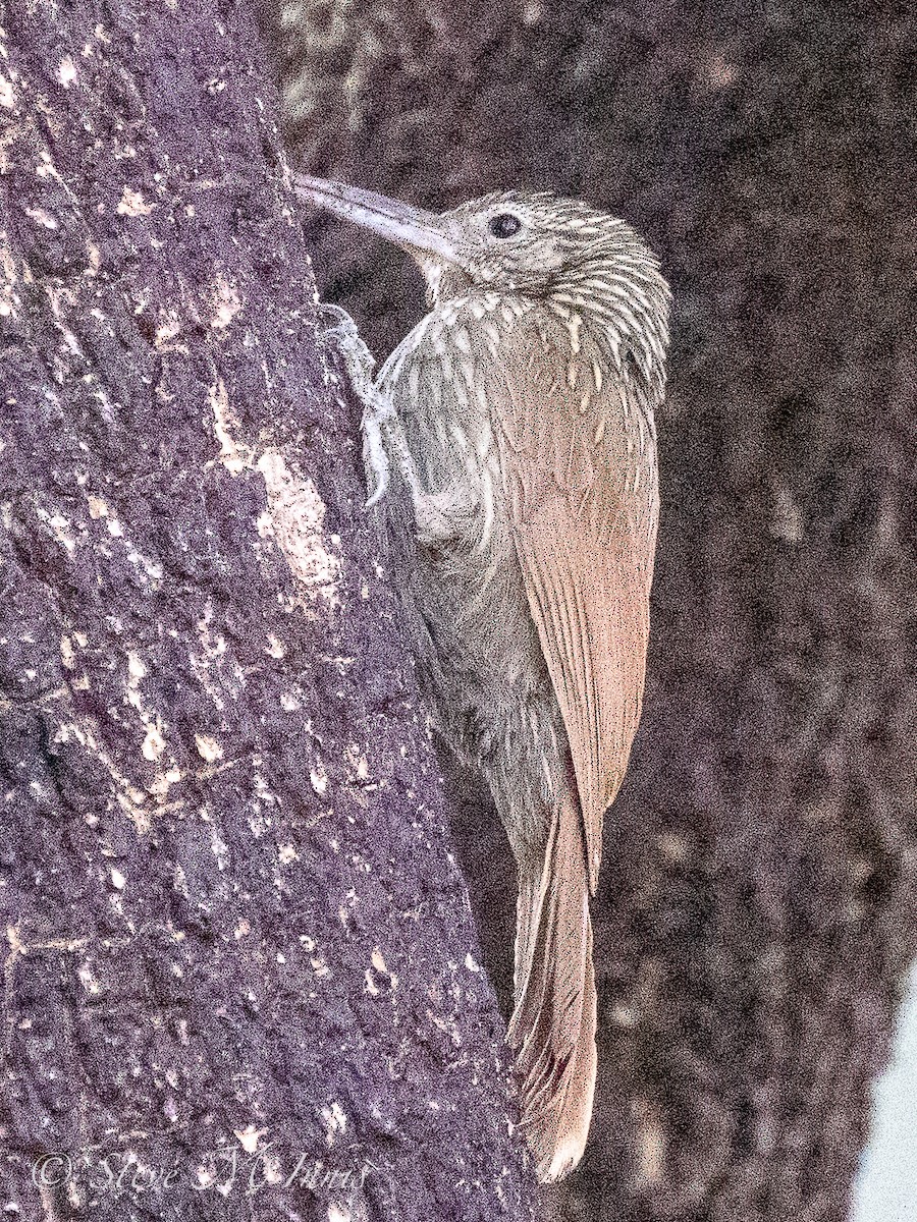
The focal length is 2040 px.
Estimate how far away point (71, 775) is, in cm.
28.8
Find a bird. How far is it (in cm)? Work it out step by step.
Pixel: (530, 562)
Endpoints: (500, 196), (567, 1171)
Size in pixels = √((567 - 500)² + (1171 - 196)²) = 977 px
True size ≈ 18.8 cm
Distance from the camera = focal length · true size / size in pixels = 2040 · 18.8 / 977 = 39.3 cm
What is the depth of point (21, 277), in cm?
28.6
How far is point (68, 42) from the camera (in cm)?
28.9
